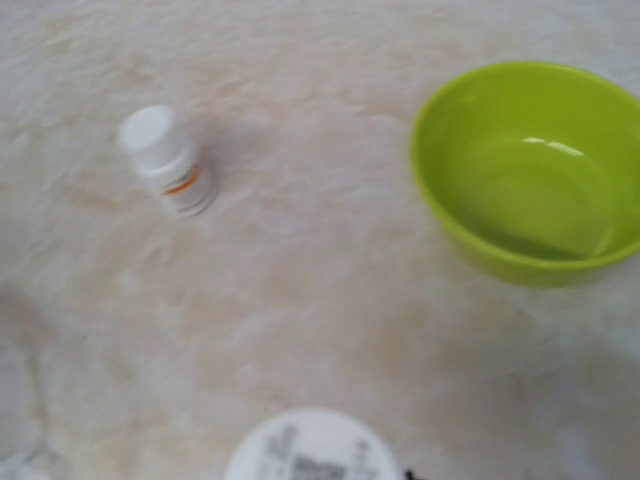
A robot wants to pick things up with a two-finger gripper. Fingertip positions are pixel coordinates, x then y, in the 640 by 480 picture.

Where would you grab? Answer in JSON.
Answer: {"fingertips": [[128, 192], [212, 141]]}

